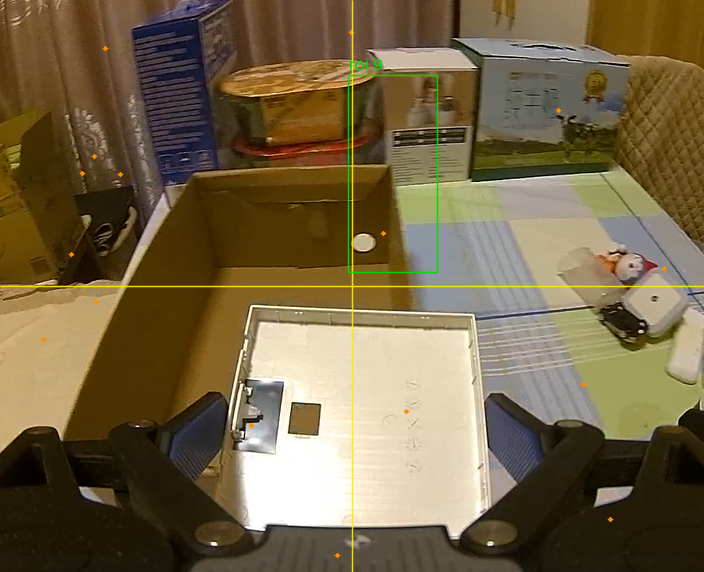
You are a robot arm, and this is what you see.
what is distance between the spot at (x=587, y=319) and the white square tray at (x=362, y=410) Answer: 40 cm
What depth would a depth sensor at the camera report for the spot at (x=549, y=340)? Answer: 45 cm
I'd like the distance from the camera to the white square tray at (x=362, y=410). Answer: 15 cm
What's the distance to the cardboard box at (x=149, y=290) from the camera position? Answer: 36 cm
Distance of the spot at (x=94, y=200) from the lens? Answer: 155 cm
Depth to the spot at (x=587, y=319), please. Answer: 46 cm
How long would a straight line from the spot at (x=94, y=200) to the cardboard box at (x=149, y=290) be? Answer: 147 cm
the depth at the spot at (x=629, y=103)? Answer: 72 cm
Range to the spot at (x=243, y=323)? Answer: 48 cm
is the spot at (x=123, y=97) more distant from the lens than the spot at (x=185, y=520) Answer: yes
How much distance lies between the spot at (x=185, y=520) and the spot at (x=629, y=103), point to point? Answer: 94 cm
